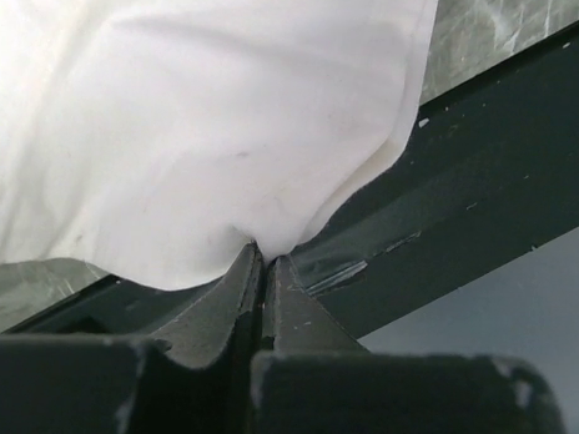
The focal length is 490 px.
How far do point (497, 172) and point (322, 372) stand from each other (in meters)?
0.263

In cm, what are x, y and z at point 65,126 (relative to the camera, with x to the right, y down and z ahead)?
(-10.2, -4.1, 22.0)

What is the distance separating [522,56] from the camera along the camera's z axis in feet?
0.784

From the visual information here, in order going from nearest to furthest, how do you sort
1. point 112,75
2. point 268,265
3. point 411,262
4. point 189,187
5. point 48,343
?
1. point 48,343
2. point 268,265
3. point 112,75
4. point 189,187
5. point 411,262

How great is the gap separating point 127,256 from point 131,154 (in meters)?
0.056

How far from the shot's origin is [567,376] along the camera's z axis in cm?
37.8

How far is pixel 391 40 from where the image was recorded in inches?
8.41

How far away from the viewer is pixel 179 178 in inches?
9.17

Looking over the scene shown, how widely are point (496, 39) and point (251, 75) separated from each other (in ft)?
0.394

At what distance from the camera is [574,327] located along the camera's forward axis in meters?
0.350

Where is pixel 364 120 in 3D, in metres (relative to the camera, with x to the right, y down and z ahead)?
(0.035, -0.046, 0.228)

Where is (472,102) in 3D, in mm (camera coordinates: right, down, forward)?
(93, -58, 246)

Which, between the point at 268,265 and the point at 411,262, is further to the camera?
the point at 411,262

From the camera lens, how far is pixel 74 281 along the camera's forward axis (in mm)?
268

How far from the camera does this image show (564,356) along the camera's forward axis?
14.38 inches

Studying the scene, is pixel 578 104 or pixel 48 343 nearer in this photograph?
pixel 48 343

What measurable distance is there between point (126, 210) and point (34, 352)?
216mm

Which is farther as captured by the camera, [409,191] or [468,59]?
[409,191]

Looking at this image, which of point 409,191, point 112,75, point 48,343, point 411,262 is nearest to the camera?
point 48,343

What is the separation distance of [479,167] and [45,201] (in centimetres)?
22.5

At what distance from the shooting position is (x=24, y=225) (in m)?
0.237

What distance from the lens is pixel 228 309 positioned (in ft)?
0.309

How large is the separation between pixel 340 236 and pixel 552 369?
0.734ft
